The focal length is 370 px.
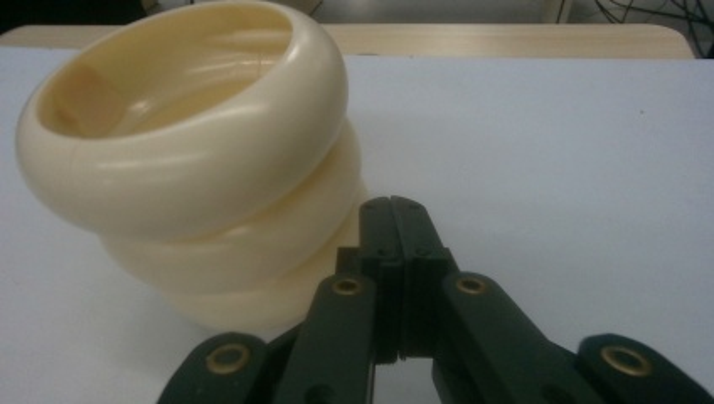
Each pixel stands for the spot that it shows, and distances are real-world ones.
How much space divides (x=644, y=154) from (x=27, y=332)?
1.068 ft

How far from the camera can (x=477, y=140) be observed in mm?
217

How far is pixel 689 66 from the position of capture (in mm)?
231

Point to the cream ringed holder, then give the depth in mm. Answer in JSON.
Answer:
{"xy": [194, 169], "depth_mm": 75}

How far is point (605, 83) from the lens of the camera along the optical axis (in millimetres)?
234

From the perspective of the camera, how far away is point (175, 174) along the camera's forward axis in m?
0.075

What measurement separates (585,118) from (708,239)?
3.55 inches

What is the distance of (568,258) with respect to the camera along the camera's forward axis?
161 millimetres

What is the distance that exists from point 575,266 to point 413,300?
115mm

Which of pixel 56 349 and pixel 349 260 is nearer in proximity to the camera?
pixel 349 260

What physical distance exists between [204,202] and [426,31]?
336 mm

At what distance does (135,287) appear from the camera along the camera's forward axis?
0.608 ft

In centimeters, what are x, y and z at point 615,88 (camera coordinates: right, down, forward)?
(16.4, -7.2, 22.9)

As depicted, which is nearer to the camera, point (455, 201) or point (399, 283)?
point (399, 283)

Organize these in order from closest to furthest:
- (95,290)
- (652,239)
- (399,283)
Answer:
(399,283)
(652,239)
(95,290)

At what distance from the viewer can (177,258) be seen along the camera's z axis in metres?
0.095

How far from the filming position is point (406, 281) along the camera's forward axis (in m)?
0.078

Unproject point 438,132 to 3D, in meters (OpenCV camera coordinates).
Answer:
(0.051, -0.043, 0.227)
